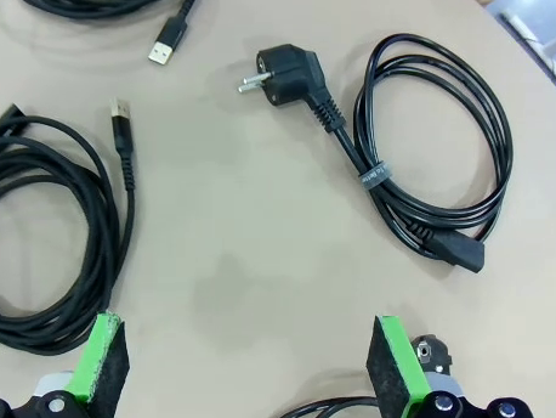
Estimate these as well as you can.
- nearer the camera, pixel (433, 408) or the banded coil at pixel (29, 237): Pixel (433, 408)
- the round plug at pixel (291, 74) camera range: 0.263 m
- pixel (141, 28) observed depth: 0.274 m
- pixel (198, 383) camera range: 0.256 m
- the round plug at pixel (291, 74) → pixel (141, 28) length: 0.110 m
